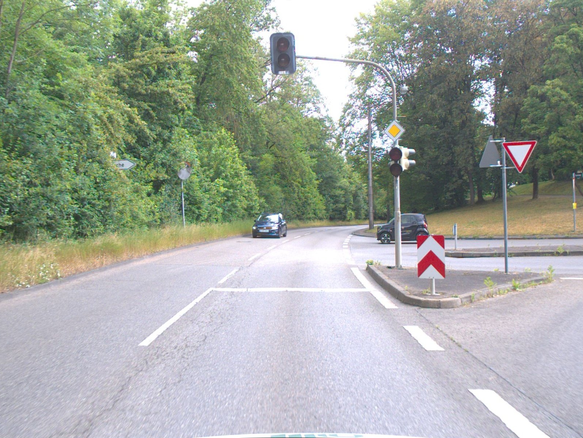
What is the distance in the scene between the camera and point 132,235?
63.8 feet

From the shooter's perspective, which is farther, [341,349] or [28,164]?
[28,164]

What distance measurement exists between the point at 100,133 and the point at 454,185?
3565 centimetres

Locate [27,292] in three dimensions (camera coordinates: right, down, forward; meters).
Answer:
(-4.93, 1.31, 10.96)

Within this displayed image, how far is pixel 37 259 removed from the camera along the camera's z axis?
12385mm

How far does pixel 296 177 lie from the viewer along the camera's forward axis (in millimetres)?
67667

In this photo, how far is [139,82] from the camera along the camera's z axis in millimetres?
25678

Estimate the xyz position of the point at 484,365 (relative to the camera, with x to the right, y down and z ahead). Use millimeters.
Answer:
(2068, 1490, 6326)

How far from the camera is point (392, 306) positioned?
10.2 m

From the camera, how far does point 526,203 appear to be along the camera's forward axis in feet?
148

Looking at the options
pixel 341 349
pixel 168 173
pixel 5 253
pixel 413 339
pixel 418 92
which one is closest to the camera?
pixel 341 349

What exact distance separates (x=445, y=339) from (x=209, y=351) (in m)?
2.99

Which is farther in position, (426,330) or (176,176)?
(176,176)

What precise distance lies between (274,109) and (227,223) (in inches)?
903

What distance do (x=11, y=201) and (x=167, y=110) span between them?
46.9 feet

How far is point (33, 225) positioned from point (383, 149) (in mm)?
43267

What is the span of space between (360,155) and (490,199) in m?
12.5

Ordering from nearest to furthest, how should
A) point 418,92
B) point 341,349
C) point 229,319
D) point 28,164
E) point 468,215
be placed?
point 341,349, point 229,319, point 28,164, point 468,215, point 418,92

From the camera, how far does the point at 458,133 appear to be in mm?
49186

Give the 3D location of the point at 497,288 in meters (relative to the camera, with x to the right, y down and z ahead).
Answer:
(4.04, 1.31, 11.58)

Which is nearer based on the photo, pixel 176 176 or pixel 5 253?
pixel 5 253

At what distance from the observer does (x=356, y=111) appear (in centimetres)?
5457

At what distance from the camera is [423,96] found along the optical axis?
5018 centimetres
